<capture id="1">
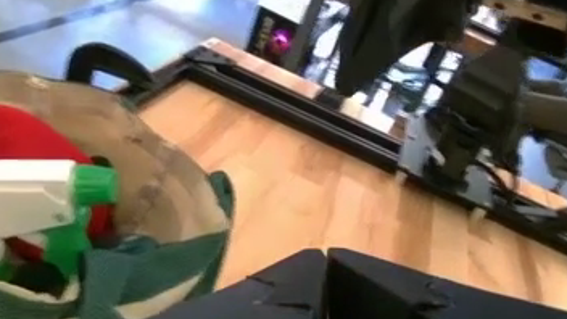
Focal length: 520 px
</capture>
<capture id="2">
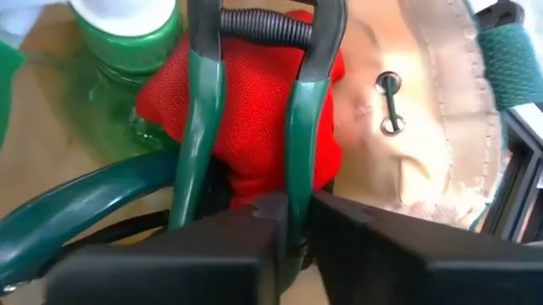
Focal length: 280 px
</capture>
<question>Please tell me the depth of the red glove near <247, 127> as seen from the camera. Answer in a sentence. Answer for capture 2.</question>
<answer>Measured from the camera, the red glove near <247, 127> is 9.1 centimetres away.</answer>
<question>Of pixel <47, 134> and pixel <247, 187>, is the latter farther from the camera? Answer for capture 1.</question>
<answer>yep</answer>
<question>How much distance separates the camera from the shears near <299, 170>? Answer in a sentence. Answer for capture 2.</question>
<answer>The camera sees the shears near <299, 170> at a depth of 8.8 centimetres.</answer>
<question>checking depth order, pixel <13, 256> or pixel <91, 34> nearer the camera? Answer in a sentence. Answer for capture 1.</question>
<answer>Comparing how far pixel <13, 256> and pixel <91, 34> are from the camera, the nearer is pixel <13, 256>.</answer>
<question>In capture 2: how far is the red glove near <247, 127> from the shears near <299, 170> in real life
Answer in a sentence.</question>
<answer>The shears near <299, 170> and the red glove near <247, 127> are 2.2 centimetres apart.</answer>
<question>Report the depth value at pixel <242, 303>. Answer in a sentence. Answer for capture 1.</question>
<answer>The picture puts pixel <242, 303> at a depth of 6.5 centimetres.</answer>
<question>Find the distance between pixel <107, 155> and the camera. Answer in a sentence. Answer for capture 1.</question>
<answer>From where the picture was taken, pixel <107, 155> is about 29.3 centimetres away.</answer>
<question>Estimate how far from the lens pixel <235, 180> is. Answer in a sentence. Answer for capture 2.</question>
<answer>The distance from the camera to pixel <235, 180> is 10.1 centimetres.</answer>
